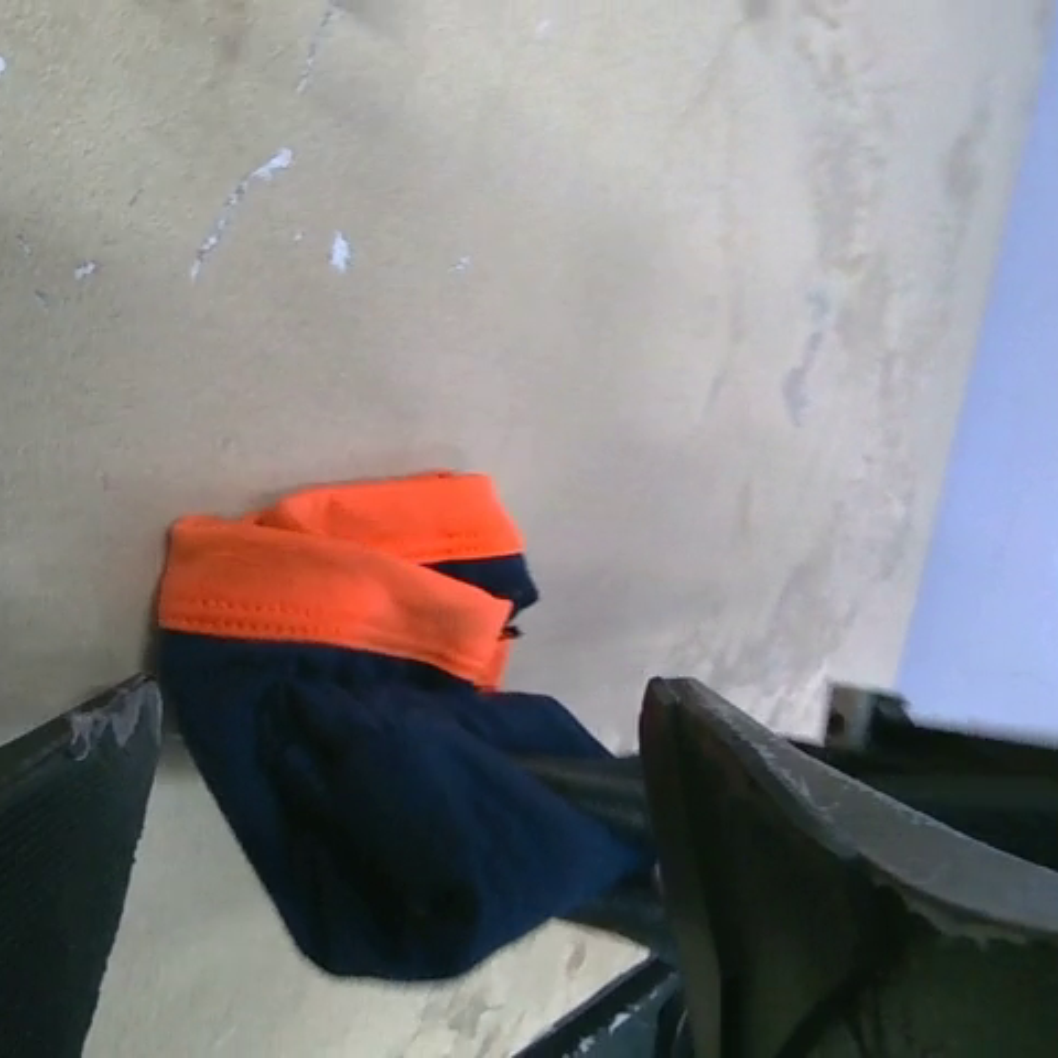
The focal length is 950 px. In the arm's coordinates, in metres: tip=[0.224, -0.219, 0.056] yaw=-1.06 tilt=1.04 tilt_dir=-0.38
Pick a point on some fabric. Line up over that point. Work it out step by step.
Fabric: pixel (342, 600)
Going straight down, the gripper lands at: (301, 658)
Gap right in the picture ≈ 0.011 m
Gap up in the picture ≈ 0.008 m
Picture right, in the arm's axes = (cos(yaw), sin(yaw)) = (cos(-1.06), sin(-1.06)) = (0.489, -0.872)
Picture up, in the arm's axes = (-sin(yaw), cos(yaw)) = (0.872, 0.489)
Move = gap right · picture right + gap up · picture up = 0.011 · (0.489, -0.872) + 0.008 · (0.872, 0.489) = (0.012, -0.006) m
Goal = tip + move = (0.224, -0.219) + (0.012, -0.006) = (0.236, -0.225) m
Distance to move = √(0.012² + (-0.006)²) = 0.013 m
Lined up before the move (within 0.02 m)? 0.013 < 0.02, so yes
